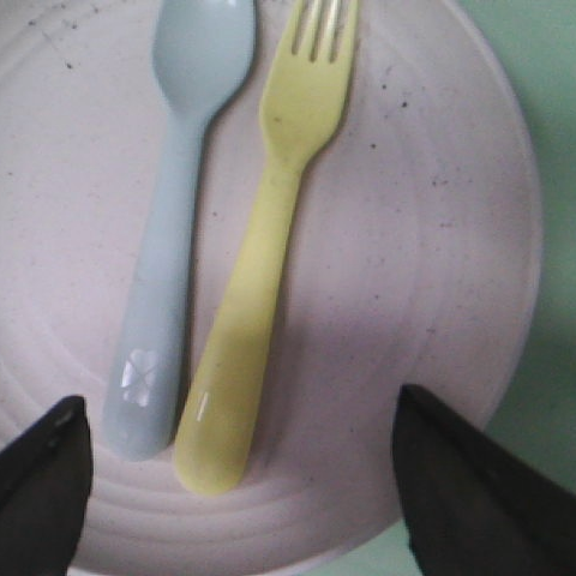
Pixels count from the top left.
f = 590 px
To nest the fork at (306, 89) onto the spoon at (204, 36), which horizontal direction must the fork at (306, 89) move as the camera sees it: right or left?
left
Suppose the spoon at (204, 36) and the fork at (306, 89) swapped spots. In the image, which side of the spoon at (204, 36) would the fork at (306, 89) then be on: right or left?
left
